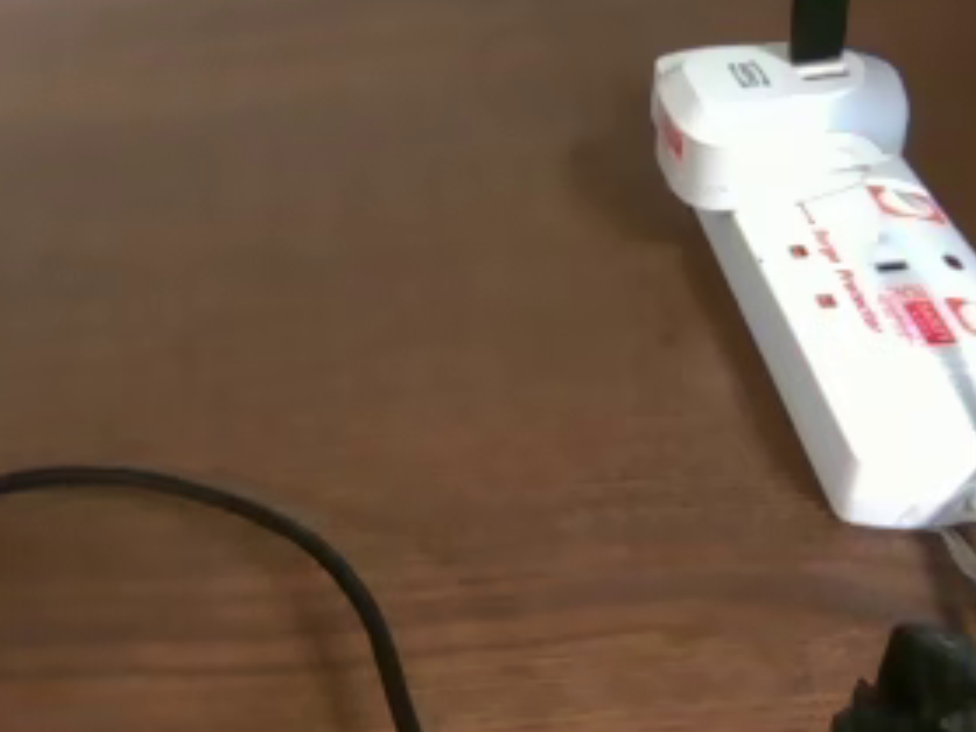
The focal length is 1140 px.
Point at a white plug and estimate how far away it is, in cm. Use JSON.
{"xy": [900, 348], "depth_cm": 29.4}
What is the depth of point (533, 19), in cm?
52.1
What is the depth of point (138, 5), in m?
0.572
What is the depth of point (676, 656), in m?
0.259
